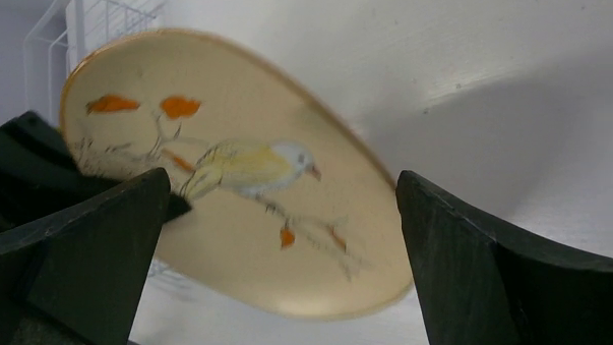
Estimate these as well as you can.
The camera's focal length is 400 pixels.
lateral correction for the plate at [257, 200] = Left
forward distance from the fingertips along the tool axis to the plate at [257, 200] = 2.8 cm
